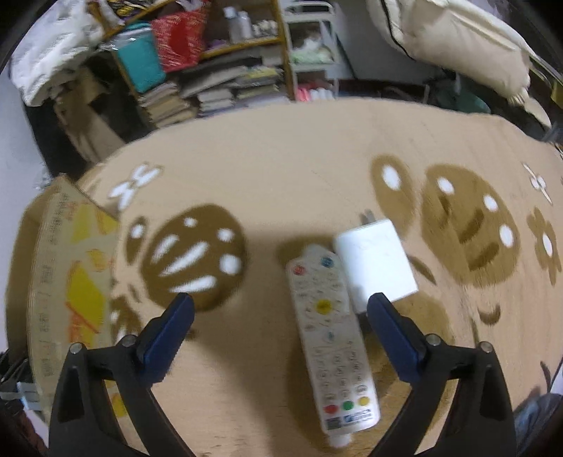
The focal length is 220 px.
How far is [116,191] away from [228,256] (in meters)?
0.242

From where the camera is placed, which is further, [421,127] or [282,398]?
[421,127]

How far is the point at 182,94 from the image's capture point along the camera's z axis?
0.735 meters

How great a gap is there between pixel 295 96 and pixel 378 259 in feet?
3.039

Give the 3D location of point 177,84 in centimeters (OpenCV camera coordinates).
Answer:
(-44.3, -63.8, 69.0)

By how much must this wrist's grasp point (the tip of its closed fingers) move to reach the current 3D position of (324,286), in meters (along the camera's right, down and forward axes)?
(0.032, 0.003, 0.029)

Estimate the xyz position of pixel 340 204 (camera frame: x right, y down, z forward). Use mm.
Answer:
(55, -27, 198)

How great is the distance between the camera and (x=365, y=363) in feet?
0.407

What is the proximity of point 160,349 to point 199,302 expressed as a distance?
10.8 centimetres

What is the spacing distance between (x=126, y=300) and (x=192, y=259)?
0.094m

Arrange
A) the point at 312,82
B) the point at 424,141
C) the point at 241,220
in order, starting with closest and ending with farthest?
the point at 241,220 → the point at 424,141 → the point at 312,82

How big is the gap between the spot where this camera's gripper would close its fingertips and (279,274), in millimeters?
48

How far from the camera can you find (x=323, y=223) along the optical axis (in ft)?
0.630

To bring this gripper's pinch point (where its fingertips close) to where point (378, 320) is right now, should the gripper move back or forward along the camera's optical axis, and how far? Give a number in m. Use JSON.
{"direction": "back", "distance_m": 0.037}

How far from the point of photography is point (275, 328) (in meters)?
0.157

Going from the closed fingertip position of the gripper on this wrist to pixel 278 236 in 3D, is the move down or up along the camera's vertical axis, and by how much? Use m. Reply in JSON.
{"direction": "up", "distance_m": 0.034}

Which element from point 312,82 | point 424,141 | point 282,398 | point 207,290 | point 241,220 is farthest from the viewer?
point 312,82

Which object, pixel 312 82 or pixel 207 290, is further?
pixel 312 82

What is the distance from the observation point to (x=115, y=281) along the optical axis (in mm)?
190

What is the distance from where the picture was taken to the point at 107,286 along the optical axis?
18.0 centimetres

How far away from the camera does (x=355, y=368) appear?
0.406 ft

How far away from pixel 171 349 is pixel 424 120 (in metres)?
0.397

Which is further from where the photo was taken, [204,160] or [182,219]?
[204,160]

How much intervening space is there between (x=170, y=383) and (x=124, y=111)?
1.165 metres

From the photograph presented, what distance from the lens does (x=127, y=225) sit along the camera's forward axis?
222mm

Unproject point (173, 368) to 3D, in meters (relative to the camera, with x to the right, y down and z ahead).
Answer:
(-0.095, 0.119, 0.147)

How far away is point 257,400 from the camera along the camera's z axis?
0.131m
